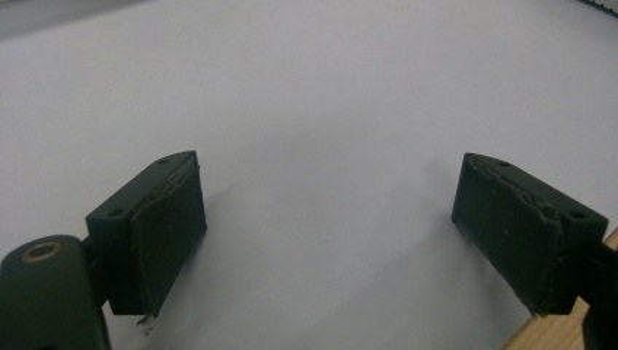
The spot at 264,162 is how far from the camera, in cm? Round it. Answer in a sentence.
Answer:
Along the camera's viewing axis, the spot at 264,162 is 11 centimetres out.
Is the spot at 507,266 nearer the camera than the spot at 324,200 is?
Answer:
yep
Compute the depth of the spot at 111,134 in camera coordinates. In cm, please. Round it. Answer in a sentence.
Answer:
The z-distance from the camera to the spot at 111,134 is 12 centimetres.
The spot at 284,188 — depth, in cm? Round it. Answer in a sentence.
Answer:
The spot at 284,188 is at a depth of 11 centimetres.
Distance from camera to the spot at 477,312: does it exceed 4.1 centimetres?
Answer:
yep
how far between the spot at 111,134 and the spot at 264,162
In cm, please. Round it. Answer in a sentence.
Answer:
As the crow flies, the spot at 111,134 to the spot at 264,162 is 6 centimetres.
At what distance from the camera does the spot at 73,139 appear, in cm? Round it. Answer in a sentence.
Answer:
The spot at 73,139 appears at a camera distance of 12 centimetres.
